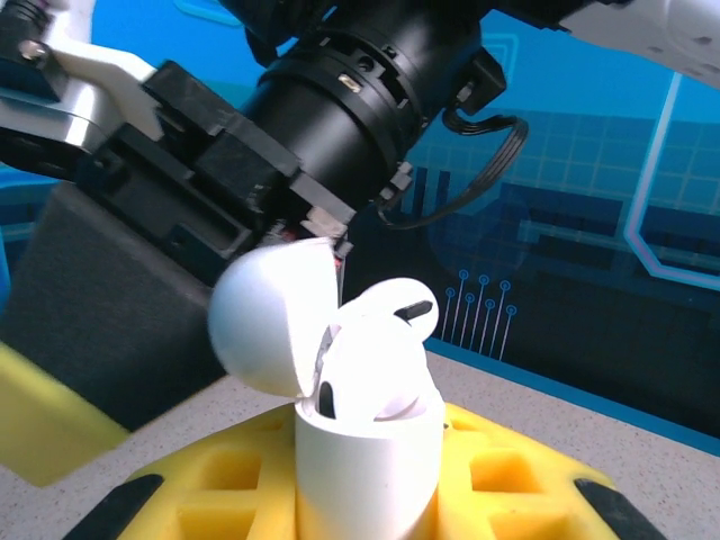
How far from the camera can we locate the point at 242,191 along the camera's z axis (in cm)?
10.1

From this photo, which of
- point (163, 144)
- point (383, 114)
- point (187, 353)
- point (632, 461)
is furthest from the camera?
point (632, 461)

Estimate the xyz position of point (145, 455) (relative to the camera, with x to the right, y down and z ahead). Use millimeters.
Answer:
(-236, 205, 478)

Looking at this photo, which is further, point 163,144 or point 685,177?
point 685,177

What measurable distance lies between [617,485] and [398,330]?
570 millimetres

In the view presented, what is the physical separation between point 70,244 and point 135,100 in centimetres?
7.2

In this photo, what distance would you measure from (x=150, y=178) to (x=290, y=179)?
0.114ft

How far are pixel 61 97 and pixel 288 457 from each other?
0.127m

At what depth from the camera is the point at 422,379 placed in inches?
2.43

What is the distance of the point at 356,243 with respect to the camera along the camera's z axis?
878 mm

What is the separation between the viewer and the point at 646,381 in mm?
641

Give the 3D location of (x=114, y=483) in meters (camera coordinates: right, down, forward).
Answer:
(-0.249, 0.217, 0.439)

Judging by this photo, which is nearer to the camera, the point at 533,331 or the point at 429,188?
the point at 533,331

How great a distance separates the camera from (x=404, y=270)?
830 millimetres

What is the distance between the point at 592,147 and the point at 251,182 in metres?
0.642

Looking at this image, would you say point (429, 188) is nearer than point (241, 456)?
No

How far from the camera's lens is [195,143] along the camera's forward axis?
112 mm

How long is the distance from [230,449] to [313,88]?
10.8 cm

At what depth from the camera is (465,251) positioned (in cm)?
75.6

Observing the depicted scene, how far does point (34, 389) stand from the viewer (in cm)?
8.9

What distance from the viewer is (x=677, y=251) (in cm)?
58.6

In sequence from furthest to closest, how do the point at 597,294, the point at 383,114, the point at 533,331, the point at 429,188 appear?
1. the point at 429,188
2. the point at 533,331
3. the point at 597,294
4. the point at 383,114

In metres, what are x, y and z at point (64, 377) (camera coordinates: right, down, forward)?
(-0.062, 0.023, 0.091)
